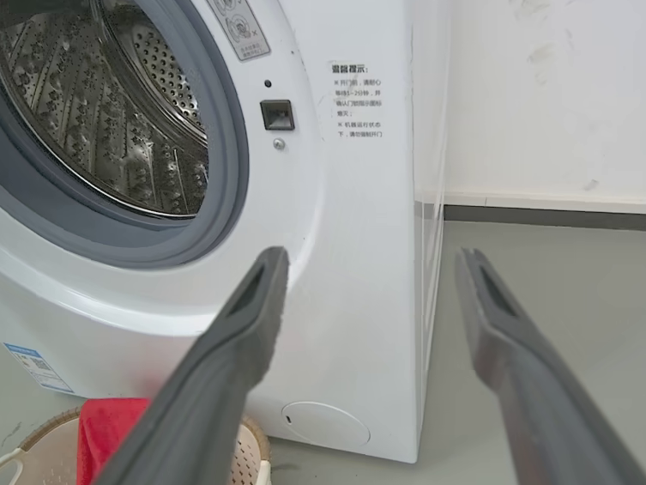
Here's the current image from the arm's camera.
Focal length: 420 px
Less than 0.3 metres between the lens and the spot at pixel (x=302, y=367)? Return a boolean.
false

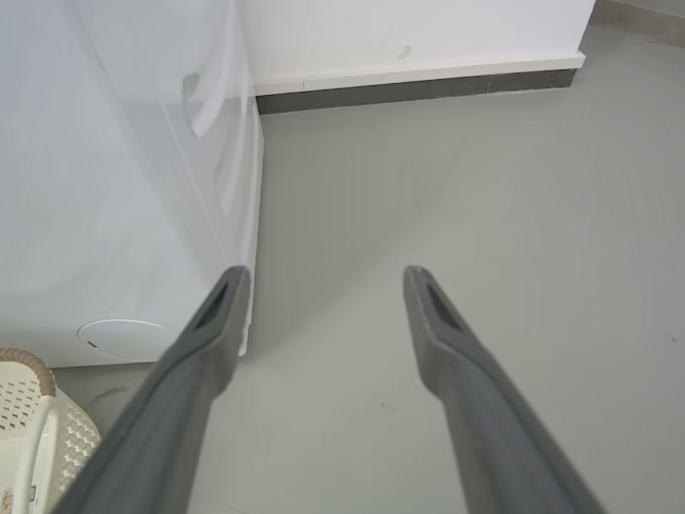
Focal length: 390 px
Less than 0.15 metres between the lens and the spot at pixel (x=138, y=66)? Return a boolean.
false

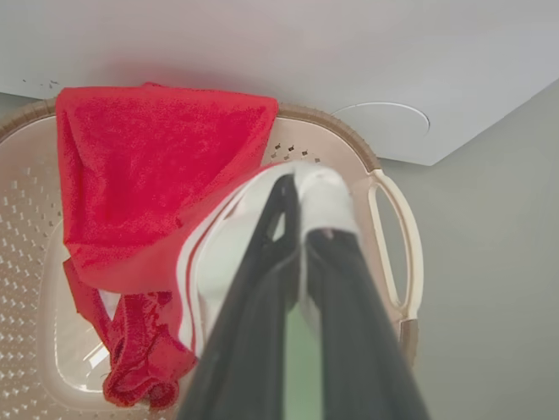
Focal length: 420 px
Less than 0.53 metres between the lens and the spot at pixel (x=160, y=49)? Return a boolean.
true

